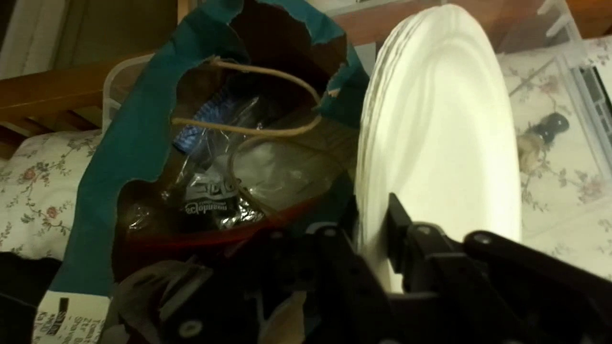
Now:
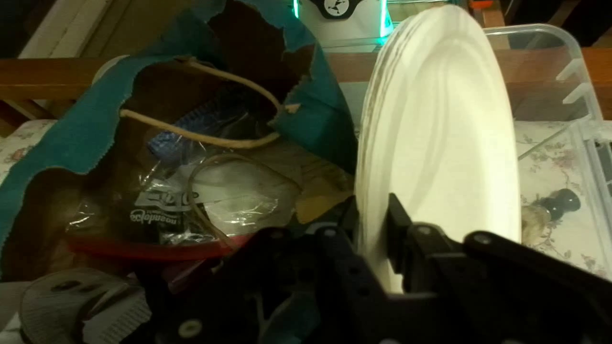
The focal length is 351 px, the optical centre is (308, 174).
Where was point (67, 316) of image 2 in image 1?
[145, 306]
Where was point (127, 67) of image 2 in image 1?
[164, 78]
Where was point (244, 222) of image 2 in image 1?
[287, 197]
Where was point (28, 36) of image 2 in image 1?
out of view
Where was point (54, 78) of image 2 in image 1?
[47, 92]
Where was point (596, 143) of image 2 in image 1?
[581, 69]
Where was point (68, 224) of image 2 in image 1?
[128, 228]
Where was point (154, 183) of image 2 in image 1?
[196, 177]
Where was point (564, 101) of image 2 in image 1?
[547, 34]
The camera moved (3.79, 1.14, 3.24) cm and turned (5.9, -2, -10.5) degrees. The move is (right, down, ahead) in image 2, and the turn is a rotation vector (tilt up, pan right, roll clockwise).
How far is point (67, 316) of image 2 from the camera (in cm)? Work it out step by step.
Same point in image 1: (145, 306)
Lens distortion: small
Corrected for the turn = (145, 306) rotated by (-5.9, 2, 10.5) degrees = (128, 314)
Shift in x = 128 - 67 = 61 px
Pixels from centre = 128 - 308 = -180 px
Depth = (focal length * move right - pixels from centre * move ahead) / shift = (351 * 3.79 - (-180) * 3.24) / 61 = (1330.29 - (-583.2)) / 61 = 1913.49 / 61 = 31.4 cm
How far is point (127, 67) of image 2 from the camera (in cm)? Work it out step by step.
Same point in image 1: (164, 78)
Lens distortion: small
Corrected for the turn = (164, 78) rotated by (-5.9, 2, 10.5) degrees = (197, 94)
Shift in x = 197 - 127 = 70 px
Pixels from centre = 197 - 308 = -111 px
Depth = (focal length * move right - pixels from centre * move ahead) / shift = (351 * 3.79 - (-111) * 3.24) / 70 = (1330.29 - (-359.64)) / 70 = 1689.93 / 70 = 24.1 cm
